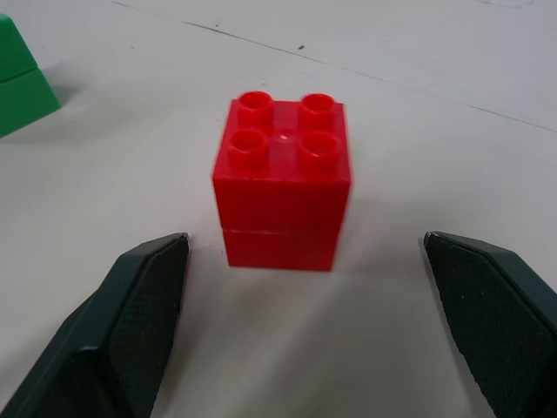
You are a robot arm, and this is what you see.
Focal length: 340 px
Looking at the red brick at (282, 180), how wide is it?
a) 1.8 cm
b) 3.1 cm
c) 0.6 cm
d) 1.0 cm
b
Camera distance of the red brick at (282, 180)?
a) 4.2 cm
b) 7.8 cm
b
